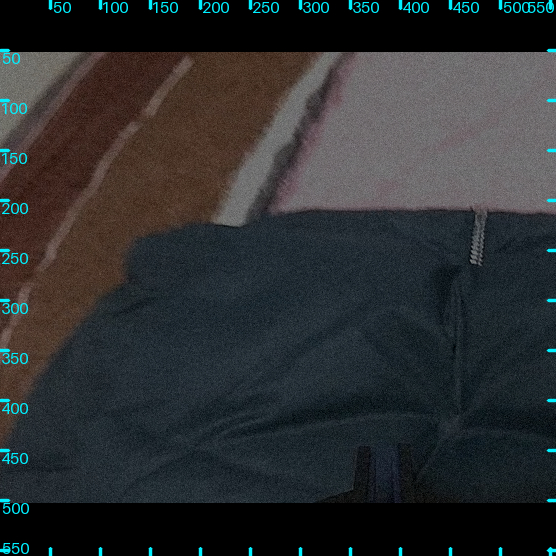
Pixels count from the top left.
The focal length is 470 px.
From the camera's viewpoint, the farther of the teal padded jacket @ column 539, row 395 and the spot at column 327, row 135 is the spot at column 327, row 135.
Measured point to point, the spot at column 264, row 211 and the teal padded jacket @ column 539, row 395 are 278 mm apart.
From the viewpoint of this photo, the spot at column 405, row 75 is 421 mm away.
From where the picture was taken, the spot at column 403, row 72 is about 427 mm away.
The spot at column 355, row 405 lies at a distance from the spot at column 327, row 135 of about 287 mm.
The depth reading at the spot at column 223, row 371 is 199 mm.
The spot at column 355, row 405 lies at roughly 163 mm from the camera.
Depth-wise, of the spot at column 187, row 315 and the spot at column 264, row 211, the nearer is the spot at column 187, row 315.
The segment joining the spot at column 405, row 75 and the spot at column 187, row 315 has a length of 332 mm.
